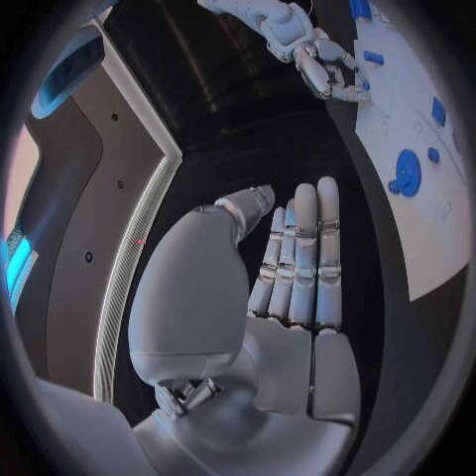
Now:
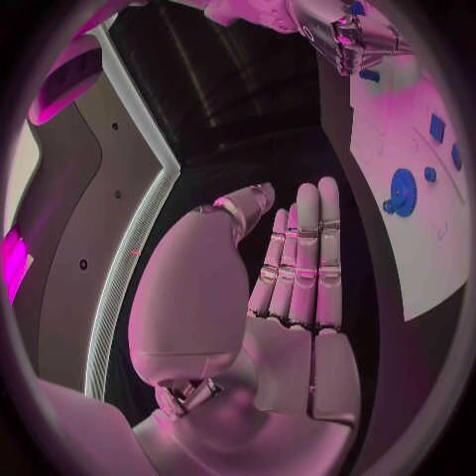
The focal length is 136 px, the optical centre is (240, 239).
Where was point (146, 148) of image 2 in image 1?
[146, 137]
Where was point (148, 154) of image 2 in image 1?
[149, 143]
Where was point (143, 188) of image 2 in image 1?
[145, 178]
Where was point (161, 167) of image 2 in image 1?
[162, 154]
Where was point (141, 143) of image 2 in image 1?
[141, 132]
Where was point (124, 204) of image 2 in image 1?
[127, 195]
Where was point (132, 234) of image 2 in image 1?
[136, 224]
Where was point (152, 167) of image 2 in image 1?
[153, 155]
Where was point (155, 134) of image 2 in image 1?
[155, 122]
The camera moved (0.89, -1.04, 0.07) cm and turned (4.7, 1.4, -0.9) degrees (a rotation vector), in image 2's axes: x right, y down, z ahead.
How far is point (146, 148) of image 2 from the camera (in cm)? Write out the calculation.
In image 1: (146, 137)
Lens distortion: too large to triangulate
Depth ≈ 157.5 cm
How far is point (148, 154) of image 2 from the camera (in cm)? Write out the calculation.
In image 1: (149, 143)
Lens distortion: too large to triangulate
Depth ≈ 161.5 cm
